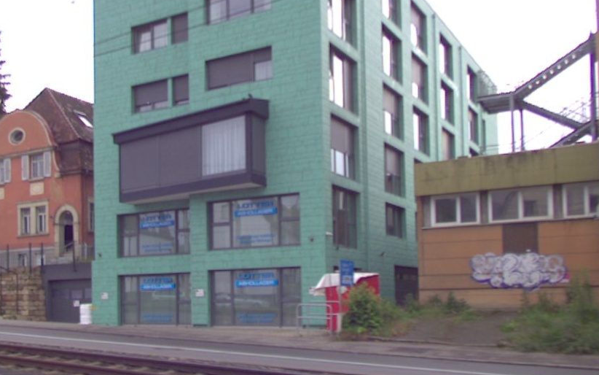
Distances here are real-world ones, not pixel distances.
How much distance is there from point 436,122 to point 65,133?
22501 mm

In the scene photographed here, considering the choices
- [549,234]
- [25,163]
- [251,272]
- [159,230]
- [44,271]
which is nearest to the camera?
[549,234]

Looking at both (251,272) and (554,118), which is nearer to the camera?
(251,272)

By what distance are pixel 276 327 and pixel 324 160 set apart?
689 cm

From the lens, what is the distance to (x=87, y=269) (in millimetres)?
36435

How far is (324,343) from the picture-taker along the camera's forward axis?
72.2 ft

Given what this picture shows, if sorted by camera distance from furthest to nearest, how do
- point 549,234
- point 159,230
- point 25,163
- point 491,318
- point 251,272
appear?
point 25,163, point 159,230, point 251,272, point 549,234, point 491,318

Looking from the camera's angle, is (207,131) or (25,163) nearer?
(207,131)

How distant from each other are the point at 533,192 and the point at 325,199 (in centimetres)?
763

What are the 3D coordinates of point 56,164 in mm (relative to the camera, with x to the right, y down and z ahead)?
(-14741, -1449, 42886)

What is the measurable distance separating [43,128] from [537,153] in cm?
2869

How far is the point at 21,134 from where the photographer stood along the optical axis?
1745 inches

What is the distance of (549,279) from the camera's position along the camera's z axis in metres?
28.1

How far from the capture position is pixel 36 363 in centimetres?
1387

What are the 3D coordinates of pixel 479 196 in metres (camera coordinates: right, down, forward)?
(6.82, 0.43, 29.67)

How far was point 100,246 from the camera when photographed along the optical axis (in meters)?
35.2

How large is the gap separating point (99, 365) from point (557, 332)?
37.6 ft

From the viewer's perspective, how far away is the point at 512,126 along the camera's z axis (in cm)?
3419

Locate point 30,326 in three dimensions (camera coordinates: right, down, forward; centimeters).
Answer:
(-1177, 586, 3024)

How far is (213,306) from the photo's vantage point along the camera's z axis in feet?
102

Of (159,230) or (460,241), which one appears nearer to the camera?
(460,241)

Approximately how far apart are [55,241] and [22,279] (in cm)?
424

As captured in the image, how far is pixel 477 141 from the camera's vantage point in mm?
57098
